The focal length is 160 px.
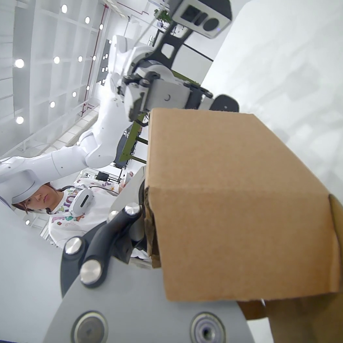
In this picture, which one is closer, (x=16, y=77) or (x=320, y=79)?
(x=320, y=79)

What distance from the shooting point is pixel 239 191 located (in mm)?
63

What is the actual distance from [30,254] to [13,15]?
4966 millimetres

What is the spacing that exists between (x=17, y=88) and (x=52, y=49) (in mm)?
1381

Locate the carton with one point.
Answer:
[234,201]

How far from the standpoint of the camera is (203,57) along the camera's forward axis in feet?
3.679

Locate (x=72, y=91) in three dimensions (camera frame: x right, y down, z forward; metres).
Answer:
(-3.560, -2.886, 5.038)

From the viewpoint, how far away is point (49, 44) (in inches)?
132.54

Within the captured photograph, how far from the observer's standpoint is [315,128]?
16.8cm

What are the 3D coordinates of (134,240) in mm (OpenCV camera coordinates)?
(-19, 35, 80)

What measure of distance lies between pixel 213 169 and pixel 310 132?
6.89 inches

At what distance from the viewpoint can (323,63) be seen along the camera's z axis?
0.170m

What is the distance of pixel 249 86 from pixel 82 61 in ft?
21.309

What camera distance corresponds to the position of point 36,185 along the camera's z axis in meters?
0.455

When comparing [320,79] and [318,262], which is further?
[320,79]

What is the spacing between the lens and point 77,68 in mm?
4675

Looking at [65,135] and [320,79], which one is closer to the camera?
[320,79]

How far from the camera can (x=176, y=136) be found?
93 millimetres
